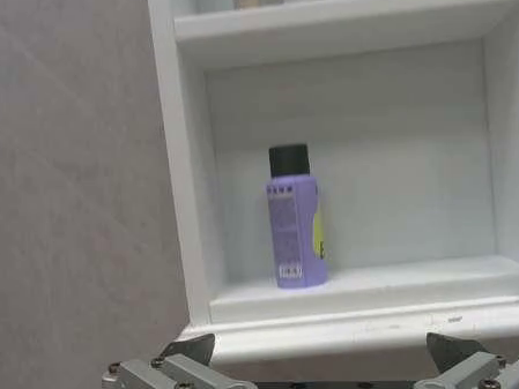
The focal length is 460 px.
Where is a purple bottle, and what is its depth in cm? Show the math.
Position in the image: (291, 191)
Opposite edges: (287, 145), (303, 286)
Span in the image = √((303 - 287)² + (286 - 145)²) = 142 px
True span ≈ 12.0 cm
Distance = focal length · true span / span in the image = 460 · 12.0 / 142 = 38.9 cm
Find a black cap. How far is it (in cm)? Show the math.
Position in the image: (289, 159)
Opposite edges: (269, 162), (307, 158)
Span in the image = √((307 - 269)² + (162 - 158)²) = 38 px
True span ≈ 3.3 cm
Distance = focal length · true span / span in the image = 460 · 3.3 / 38 = 39.9 cm
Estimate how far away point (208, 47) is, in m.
0.38
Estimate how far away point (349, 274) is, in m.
0.42
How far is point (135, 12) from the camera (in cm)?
44.0
